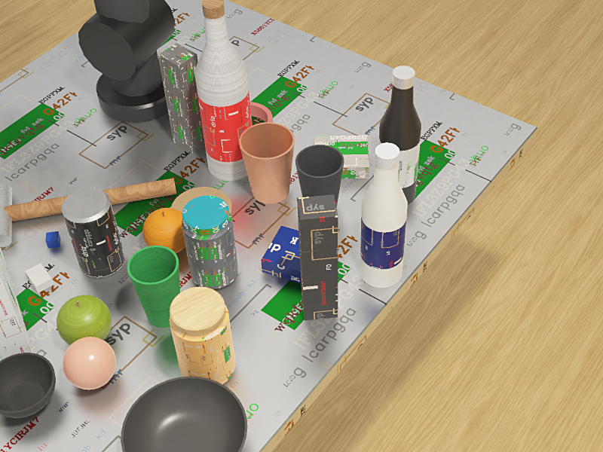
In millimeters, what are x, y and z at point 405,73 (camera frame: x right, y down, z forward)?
(140, -207, 1225)

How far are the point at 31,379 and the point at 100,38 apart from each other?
0.556m

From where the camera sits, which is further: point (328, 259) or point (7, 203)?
point (7, 203)

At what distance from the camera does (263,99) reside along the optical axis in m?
1.561

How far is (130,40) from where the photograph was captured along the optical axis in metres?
1.411

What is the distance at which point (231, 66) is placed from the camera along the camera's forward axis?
128.4 centimetres

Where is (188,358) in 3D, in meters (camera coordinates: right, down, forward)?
(-0.140, 0.164, 1.113)

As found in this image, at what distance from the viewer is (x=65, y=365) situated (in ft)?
3.716

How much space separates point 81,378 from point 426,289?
1.337 metres

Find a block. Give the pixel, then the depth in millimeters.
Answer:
[53, 239], 1327 millimeters

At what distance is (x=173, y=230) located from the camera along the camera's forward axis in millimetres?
1280

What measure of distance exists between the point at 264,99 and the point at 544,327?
1.052 meters

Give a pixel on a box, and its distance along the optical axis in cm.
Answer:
(318, 256), 113.9 cm

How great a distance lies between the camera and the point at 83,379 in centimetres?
112.6

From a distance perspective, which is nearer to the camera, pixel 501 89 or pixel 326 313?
pixel 326 313

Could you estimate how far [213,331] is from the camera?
3.558 ft

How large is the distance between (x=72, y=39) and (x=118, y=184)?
0.420 m

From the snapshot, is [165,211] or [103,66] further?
[103,66]

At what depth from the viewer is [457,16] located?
3.151 m
